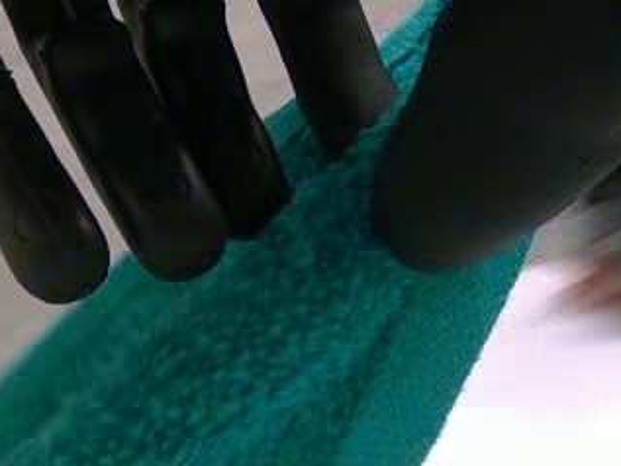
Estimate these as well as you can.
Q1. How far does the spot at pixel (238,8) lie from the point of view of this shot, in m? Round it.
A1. 0.77 m

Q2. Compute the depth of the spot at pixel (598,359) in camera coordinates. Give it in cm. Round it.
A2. 56 cm

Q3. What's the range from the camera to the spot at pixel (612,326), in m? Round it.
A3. 0.62 m

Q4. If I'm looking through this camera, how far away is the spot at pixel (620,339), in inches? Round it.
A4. 23 in

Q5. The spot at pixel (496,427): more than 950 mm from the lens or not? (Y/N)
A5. N

